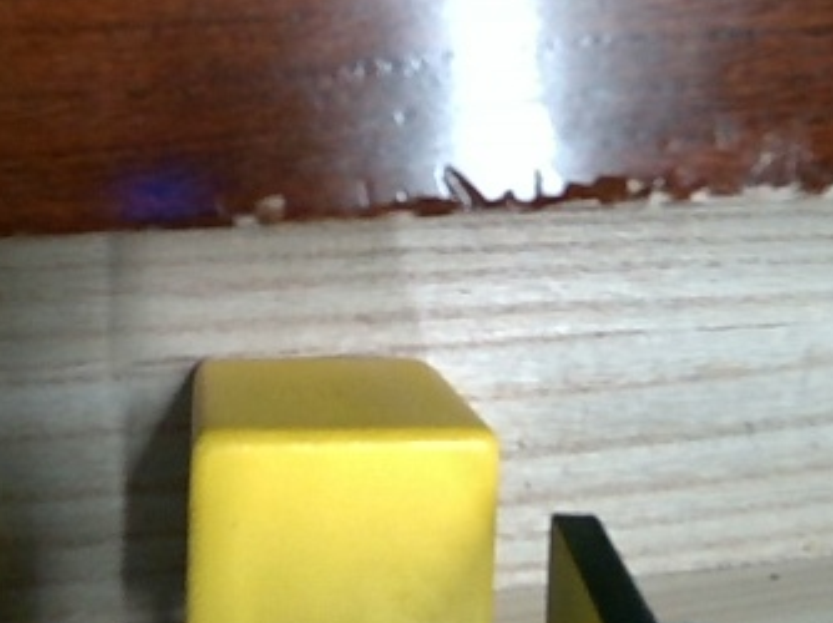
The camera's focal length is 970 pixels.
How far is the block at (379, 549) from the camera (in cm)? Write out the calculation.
True size ≈ 4.8 cm
Edge pixels: (191, 543), (493, 553)
Size in pixels = √((493 − 191)² + (553 − 543)²) = 302 px
Depth = focal length × true size ÷ size in pixels = 970 × 4.8 ÷ 302 = 15.4 cm
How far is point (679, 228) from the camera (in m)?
0.209
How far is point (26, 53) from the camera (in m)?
0.104
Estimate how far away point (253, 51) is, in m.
0.107
